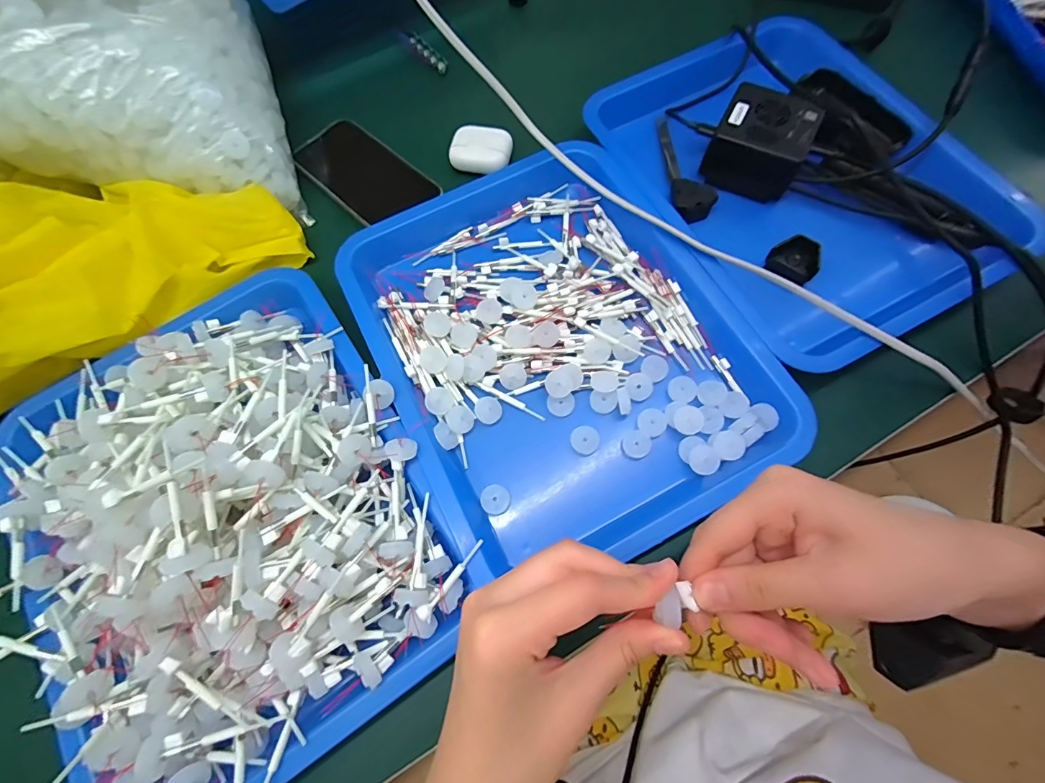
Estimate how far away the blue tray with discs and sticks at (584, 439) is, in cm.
35.4
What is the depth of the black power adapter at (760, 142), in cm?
39.2
